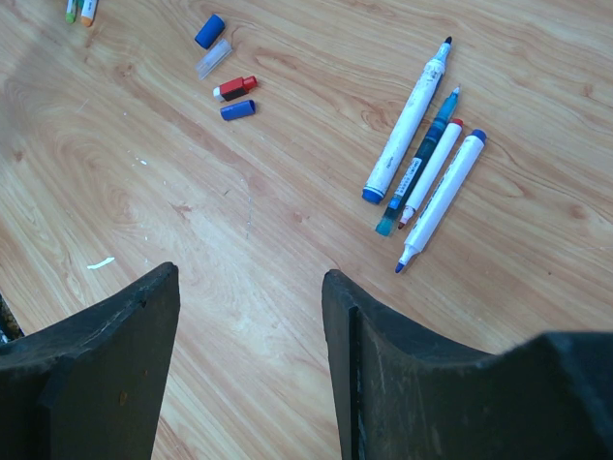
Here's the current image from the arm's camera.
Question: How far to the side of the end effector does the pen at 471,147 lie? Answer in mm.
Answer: Looks like 143 millimetres to the right.

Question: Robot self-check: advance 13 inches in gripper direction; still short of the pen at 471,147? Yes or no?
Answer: No

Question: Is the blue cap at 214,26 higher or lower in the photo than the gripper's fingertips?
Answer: The blue cap at 214,26 is higher in the photo.

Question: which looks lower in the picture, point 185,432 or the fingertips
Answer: Point 185,432 is lower in the picture.

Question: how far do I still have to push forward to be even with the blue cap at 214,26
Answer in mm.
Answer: Roughly 327 millimetres ahead of the tips.

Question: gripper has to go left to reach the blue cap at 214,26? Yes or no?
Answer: Yes

